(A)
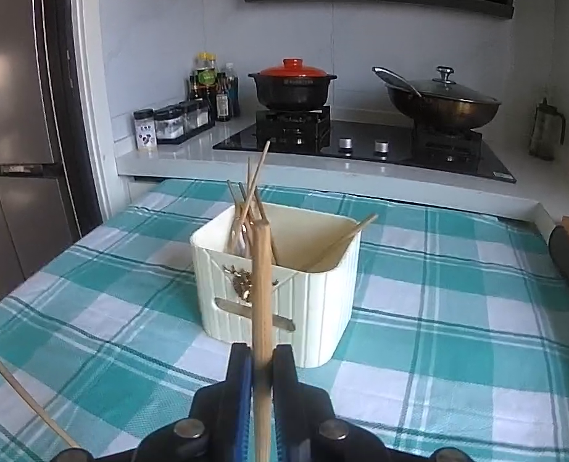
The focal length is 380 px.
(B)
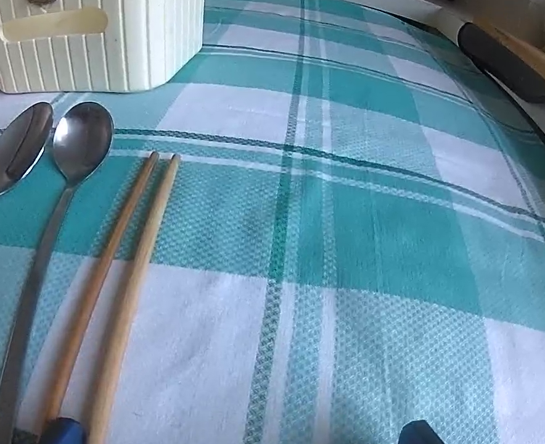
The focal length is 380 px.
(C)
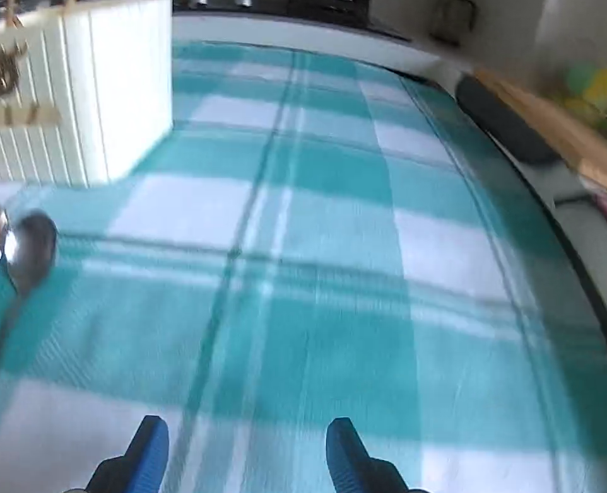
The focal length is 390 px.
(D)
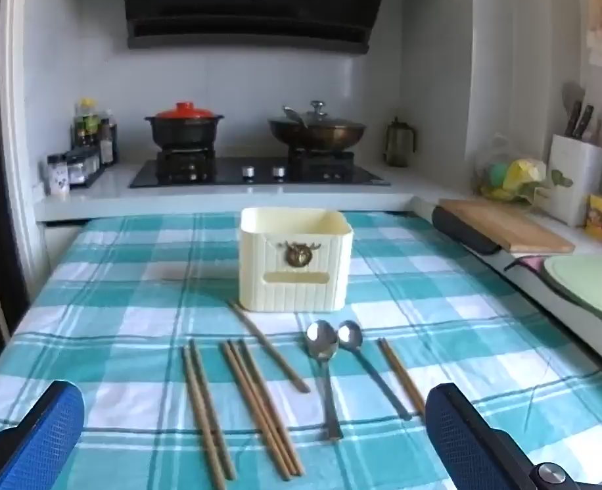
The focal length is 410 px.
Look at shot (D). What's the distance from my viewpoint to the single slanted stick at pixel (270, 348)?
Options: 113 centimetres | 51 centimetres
51 centimetres
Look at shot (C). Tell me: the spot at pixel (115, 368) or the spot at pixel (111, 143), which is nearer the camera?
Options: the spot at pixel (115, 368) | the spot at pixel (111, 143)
the spot at pixel (115, 368)
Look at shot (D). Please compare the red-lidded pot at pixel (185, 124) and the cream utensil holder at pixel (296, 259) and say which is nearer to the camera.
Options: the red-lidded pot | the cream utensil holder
the cream utensil holder
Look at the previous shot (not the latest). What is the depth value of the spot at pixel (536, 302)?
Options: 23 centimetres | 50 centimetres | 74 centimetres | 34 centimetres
23 centimetres
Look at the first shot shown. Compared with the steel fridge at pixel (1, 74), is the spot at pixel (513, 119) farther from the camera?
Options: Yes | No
Yes
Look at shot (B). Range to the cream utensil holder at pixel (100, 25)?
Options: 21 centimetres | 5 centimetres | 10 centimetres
21 centimetres
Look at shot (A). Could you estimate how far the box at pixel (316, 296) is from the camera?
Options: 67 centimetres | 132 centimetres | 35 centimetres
35 centimetres
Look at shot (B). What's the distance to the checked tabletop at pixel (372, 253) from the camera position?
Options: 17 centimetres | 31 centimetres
17 centimetres
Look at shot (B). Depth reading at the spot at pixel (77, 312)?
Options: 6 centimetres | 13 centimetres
13 centimetres
